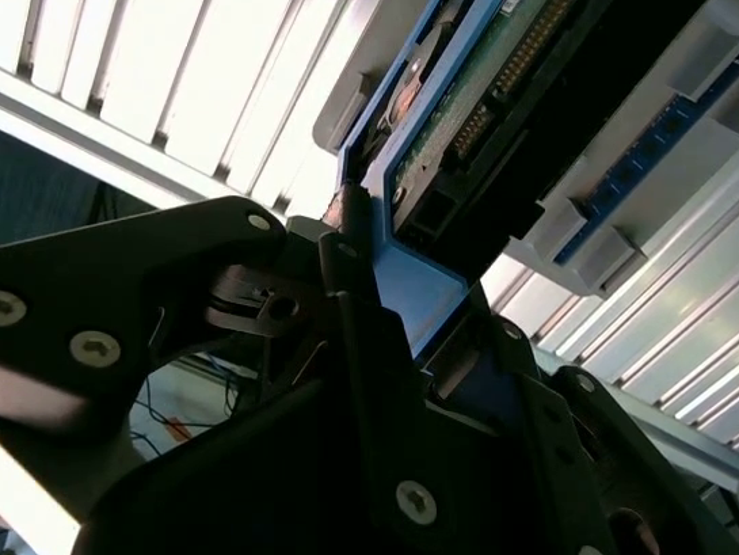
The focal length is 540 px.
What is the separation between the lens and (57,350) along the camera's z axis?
66 millimetres

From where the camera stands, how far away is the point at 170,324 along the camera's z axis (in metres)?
0.097

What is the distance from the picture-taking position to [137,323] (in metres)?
0.075

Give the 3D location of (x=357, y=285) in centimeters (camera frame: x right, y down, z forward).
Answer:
(-0.2, 0.2, 10.5)

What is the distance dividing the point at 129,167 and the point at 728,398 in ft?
1.477

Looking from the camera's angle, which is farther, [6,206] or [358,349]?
[6,206]

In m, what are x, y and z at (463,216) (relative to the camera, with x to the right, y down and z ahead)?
(0.021, -0.014, 0.122)

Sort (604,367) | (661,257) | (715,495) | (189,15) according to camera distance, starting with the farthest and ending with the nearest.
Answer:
(715,495), (604,367), (661,257), (189,15)

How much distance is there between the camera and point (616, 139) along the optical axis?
0.292 meters

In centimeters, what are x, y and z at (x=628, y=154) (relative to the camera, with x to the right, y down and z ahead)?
(14.1, -6.7, 29.5)

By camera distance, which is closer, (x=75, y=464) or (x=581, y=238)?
(x=75, y=464)

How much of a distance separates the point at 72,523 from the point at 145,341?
2.4 cm

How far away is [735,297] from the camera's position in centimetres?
35.5

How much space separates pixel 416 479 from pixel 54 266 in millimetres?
59

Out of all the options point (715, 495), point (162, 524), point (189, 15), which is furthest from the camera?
point (715, 495)

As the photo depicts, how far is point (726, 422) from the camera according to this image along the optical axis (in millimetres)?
415

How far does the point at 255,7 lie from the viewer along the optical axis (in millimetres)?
274

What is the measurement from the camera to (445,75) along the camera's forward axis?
0.459 ft

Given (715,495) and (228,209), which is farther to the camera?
(715,495)

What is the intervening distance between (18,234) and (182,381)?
534 mm

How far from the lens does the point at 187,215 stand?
0.328ft

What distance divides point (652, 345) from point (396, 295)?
1.034 ft

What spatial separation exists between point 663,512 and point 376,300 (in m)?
0.063
